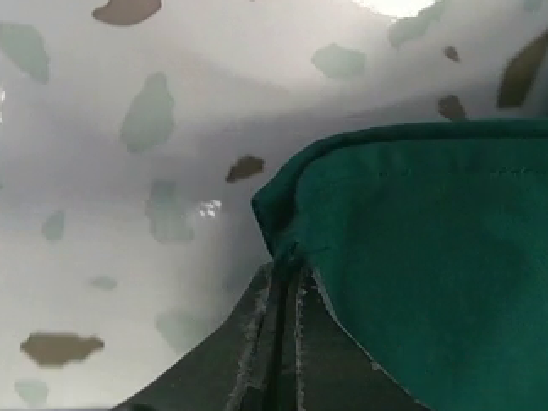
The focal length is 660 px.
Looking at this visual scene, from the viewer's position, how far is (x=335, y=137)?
0.550 feet

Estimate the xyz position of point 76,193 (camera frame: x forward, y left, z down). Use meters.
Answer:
(0.159, 0.046, -0.003)

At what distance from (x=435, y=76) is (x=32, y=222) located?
4.15 inches

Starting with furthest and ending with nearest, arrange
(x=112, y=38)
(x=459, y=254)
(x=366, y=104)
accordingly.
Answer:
(x=459, y=254) > (x=366, y=104) > (x=112, y=38)

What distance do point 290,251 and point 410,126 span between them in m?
0.050

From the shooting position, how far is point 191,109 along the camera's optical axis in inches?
6.15

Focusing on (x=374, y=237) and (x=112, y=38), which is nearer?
(x=112, y=38)

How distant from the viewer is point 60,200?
0.159 metres

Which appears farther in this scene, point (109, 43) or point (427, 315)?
point (427, 315)

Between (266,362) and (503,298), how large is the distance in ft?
0.427

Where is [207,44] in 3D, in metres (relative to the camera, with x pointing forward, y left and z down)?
(0.150, 0.015, -0.037)

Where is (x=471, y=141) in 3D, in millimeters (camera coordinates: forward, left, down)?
(170, -52, -17)

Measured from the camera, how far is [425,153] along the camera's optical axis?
0.171 meters

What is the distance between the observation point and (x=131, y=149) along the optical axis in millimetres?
157

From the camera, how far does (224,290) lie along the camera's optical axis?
18.0 cm

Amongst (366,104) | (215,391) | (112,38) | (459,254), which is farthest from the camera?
(459,254)

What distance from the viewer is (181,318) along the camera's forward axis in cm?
18.1

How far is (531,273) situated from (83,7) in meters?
0.147

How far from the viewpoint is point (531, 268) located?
0.198m

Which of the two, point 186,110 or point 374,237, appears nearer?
point 186,110

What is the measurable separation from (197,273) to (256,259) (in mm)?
16

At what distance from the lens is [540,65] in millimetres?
173

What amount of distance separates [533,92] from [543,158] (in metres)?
0.019
